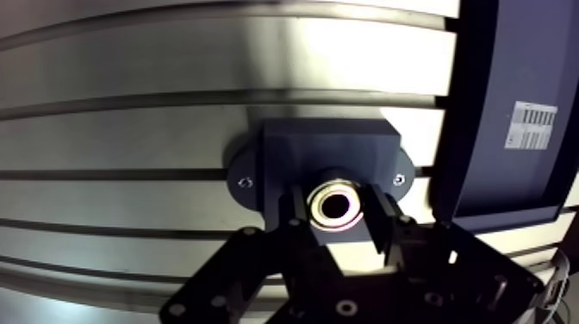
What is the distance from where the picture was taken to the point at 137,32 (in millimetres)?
160

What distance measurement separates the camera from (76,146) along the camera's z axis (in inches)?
7.50

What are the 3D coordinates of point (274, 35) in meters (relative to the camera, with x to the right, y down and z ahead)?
(-0.001, -0.068, 0.166)

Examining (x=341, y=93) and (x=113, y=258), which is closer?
(x=341, y=93)

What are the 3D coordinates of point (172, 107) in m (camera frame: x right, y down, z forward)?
(-0.060, -0.033, 0.183)

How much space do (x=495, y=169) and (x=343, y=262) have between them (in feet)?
0.452

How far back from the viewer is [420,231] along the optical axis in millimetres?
126

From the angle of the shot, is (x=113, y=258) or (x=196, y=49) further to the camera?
(x=113, y=258)

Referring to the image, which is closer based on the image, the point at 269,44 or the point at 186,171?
the point at 269,44

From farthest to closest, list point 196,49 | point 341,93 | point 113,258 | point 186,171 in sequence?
point 113,258, point 186,171, point 341,93, point 196,49

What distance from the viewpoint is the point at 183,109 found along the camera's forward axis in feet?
0.601

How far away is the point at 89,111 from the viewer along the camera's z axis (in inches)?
7.10

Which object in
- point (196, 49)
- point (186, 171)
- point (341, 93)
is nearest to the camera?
point (196, 49)

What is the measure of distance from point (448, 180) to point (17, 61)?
0.965 ft

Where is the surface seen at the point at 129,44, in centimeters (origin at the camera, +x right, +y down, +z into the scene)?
(-8.2, -6.7, 16.3)

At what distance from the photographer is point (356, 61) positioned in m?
0.174

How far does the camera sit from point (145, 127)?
187mm

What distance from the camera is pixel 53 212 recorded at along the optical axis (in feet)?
0.708

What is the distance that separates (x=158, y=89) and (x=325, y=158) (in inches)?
3.98

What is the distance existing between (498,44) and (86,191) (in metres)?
0.293

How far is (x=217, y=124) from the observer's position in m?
0.189

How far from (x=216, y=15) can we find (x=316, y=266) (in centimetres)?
13.4

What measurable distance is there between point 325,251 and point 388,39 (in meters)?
0.124
